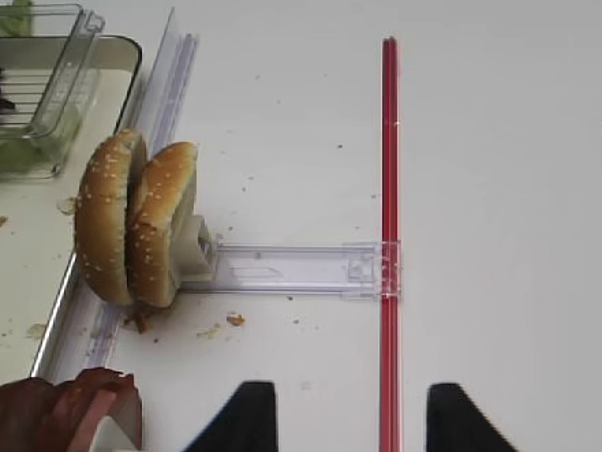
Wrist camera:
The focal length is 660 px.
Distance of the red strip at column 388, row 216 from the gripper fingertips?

12.0in

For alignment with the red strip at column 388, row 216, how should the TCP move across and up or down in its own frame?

right 1.0in, then down 2.7in

